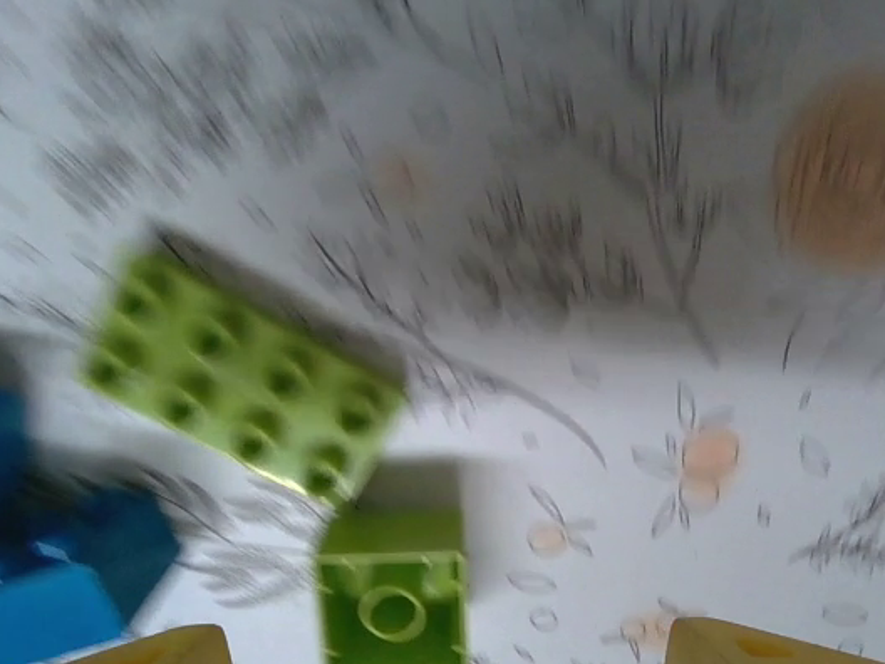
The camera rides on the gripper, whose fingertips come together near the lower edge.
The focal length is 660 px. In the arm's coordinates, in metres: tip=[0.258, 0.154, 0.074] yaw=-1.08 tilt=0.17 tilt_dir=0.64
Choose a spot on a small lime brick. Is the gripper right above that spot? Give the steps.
Small lime brick: pixel (391, 591)
Spot straight below the gripper: (451, 484)
Gap right in the picture ≈ -0.012 m
Gap up in the picture ≈ -0.015 m
Picture right, in the arm's axes = (cos(yaw), sin(yaw)) = (cos(-1.08), sin(-1.08)) = (0.471, -0.882)
Picture up, in the arm's axes = (-sin(yaw), cos(yaw)) = (0.882, 0.471)
Move = gap right × picture right + gap up × picture up = -0.012 × (0.471, -0.882) + (-0.015) × (0.882, 0.471) = (-0.019, 0.004) m
Goal = tip + move = (0.258, 0.154) + (-0.019, 0.004) = (0.239, 0.158) m
Length of the move = √((-0.019)² + 0.004²) = 0.019 m
Lined up (within 0.02 m)? 0.019 < 0.02, so yes
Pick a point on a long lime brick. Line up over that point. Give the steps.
Long lime brick: pixel (243, 373)
Spot straight below the gripper: (451, 484)
Gap right in the picture ≈ -0.042 m
Gap up in the picture ≈ 0.030 m
Picture right, in the arm's axes = (cos(yaw), sin(yaw)) = (cos(-1.08), sin(-1.08)) = (0.471, -0.882)
Picture up, in the arm's axes = (-sin(yaw), cos(yaw)) = (0.882, 0.471)
Move = gap right × picture right + gap up × picture up = -0.042 × (0.471, -0.882) + 0.030 × (0.882, 0.471) = (0.007, 0.051) m
Goal = tip + move = (0.258, 0.154) + (0.007, 0.051) = (0.265, 0.205) m
Length of the move = √(0.007² + 0.051²) = 0.051 m
Already lined up (within 0.02 m)? 0.051 ≥ 0.02, so no
